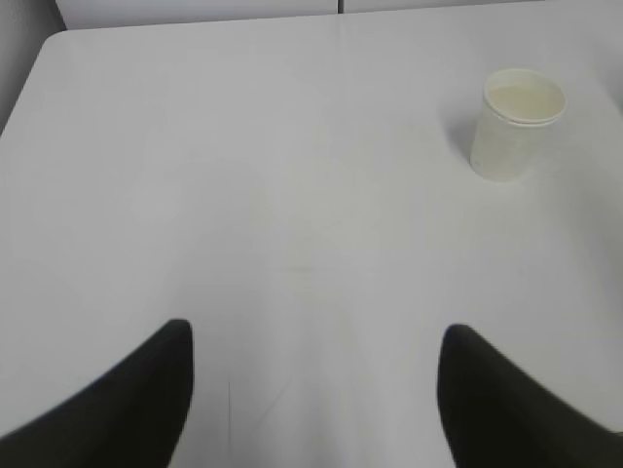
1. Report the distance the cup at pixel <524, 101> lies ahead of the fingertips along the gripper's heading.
The cup at pixel <524, 101> is 0.327 metres ahead.
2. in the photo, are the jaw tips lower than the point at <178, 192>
Yes.
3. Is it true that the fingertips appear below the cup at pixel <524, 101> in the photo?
Yes.
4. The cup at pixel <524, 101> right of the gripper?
Yes
